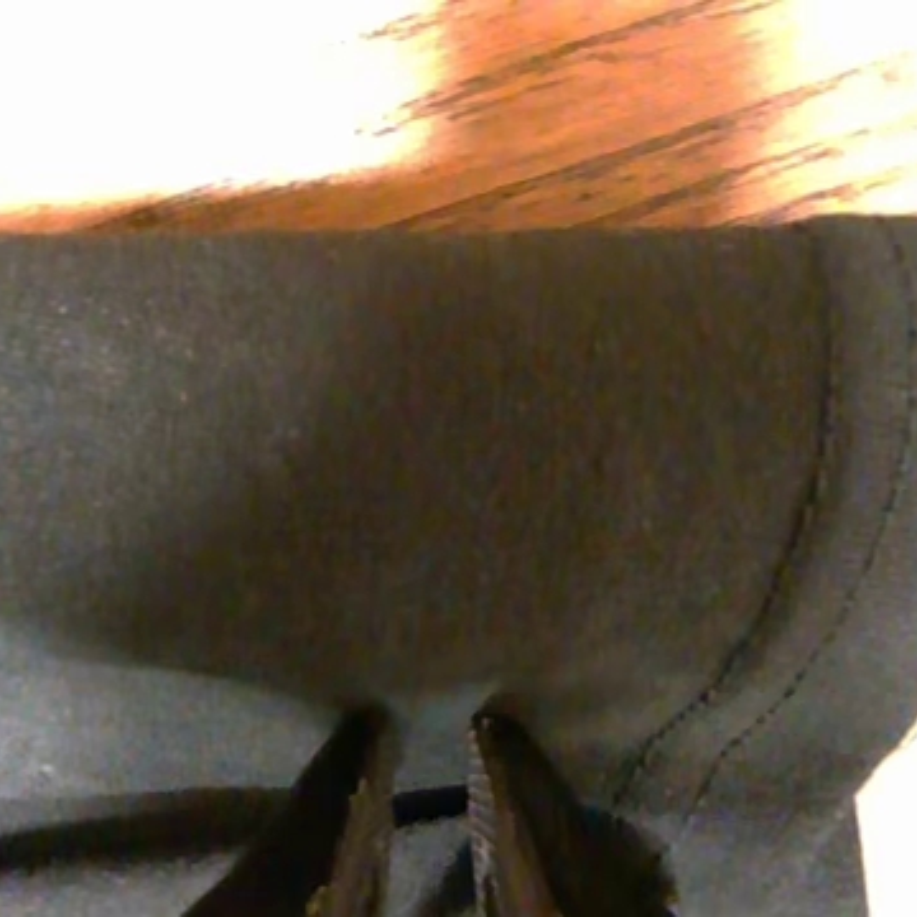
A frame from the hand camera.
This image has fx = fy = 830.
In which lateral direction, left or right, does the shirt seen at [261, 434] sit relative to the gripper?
left
